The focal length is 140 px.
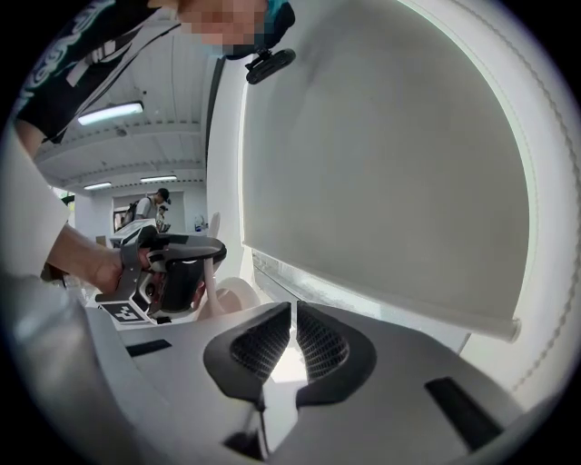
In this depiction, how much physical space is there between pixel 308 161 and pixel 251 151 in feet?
1.360

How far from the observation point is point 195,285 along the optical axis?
0.518ft

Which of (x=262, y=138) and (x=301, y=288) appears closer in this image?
(x=262, y=138)

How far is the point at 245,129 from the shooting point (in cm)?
61.4

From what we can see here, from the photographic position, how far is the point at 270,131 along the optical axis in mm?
368

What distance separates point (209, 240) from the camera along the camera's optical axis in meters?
0.185

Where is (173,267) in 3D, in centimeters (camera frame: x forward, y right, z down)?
(15.3, -16.2, 4.8)

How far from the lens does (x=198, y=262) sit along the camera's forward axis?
168 millimetres

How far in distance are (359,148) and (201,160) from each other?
402.3cm

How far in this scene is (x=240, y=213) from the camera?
2.276ft

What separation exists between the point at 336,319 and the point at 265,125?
0.535 metres

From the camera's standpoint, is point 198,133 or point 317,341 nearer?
point 317,341

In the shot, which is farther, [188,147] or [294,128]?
[188,147]

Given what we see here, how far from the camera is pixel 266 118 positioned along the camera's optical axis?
386 millimetres

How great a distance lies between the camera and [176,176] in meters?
3.015

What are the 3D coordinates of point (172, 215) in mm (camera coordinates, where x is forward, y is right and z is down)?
(3084, -3262, -458)

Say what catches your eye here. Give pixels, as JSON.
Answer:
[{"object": "roller blind", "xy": [382, 182]}]
